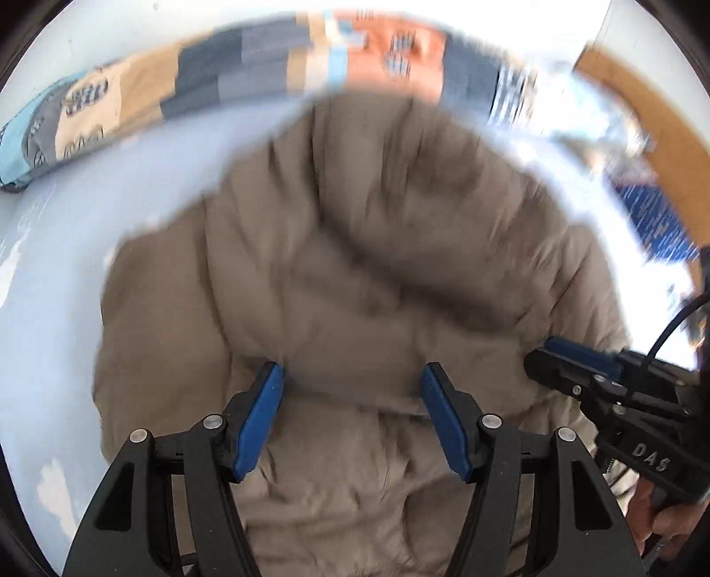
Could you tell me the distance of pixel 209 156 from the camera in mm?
282

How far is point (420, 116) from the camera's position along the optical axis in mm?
149

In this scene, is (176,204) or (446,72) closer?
(176,204)

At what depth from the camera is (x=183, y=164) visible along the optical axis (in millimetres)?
273

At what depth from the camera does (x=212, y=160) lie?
279 mm

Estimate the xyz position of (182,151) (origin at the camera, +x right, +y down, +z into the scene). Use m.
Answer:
(-0.237, -0.202, 0.284)

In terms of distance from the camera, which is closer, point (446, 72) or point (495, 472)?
point (495, 472)

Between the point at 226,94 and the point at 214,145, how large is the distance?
0.410 ft

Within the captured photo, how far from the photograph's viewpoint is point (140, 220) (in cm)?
23.0

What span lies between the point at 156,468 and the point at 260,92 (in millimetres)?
478

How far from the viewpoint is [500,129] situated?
0.406m

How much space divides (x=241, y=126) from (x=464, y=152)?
0.321 metres

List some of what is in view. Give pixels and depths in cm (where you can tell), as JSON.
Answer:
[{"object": "blue patterned cloth", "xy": [652, 222]}, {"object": "patchwork quilt", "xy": [266, 71], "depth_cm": 29.7}, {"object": "brown quilted jacket", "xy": [355, 266]}, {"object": "pale blue bed sheet", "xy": [67, 266]}]

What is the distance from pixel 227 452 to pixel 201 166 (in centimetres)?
33.2

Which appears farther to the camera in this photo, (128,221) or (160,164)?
(160,164)

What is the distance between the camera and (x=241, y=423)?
0.231 ft

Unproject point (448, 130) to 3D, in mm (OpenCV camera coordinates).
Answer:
(63, -111, 150)

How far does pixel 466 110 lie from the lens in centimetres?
40.3
